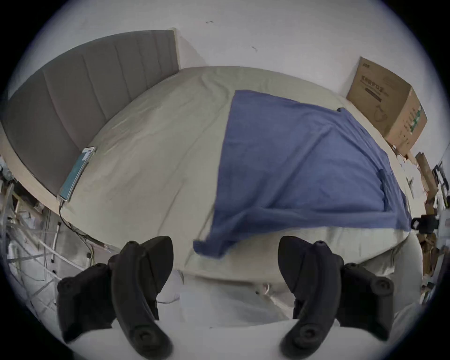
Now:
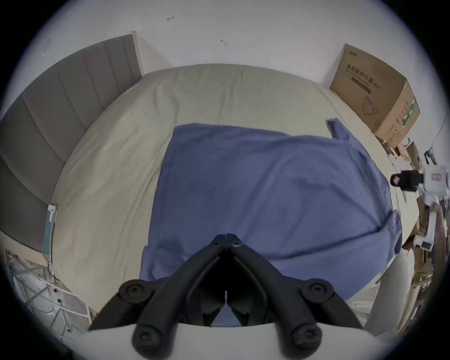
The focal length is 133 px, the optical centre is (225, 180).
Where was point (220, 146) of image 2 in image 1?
[266, 115]
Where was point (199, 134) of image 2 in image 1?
[248, 107]
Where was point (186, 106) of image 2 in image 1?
[233, 91]
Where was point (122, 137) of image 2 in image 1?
[178, 103]
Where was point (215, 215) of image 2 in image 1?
[269, 151]
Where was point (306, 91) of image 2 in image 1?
[325, 96]
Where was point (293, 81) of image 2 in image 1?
[313, 87]
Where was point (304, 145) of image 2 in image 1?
[324, 126]
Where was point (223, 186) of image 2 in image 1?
[273, 136]
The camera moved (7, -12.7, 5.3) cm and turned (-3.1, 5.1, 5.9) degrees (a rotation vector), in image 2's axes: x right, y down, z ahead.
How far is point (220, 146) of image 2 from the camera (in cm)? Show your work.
Same point in image 1: (266, 115)
Lens distortion: too large to triangulate
Depth ~ 25.6 cm
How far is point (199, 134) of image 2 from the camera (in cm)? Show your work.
Same point in image 1: (248, 107)
Lens distortion: too large to triangulate
Depth ~ 27.0 cm
